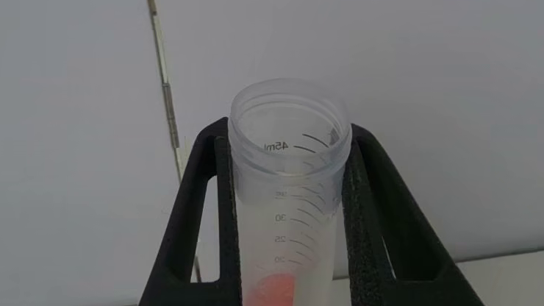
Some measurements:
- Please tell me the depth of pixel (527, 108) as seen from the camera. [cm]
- Its depth is about 33.2cm.
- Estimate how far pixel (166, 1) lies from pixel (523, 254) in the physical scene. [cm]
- Looks like 38.1cm.
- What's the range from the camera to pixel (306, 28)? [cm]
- Around 26.8cm.
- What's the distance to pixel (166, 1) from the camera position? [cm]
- Maybe 24.4cm.
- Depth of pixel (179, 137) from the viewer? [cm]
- The depth is 29.6cm.
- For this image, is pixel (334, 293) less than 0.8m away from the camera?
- Yes
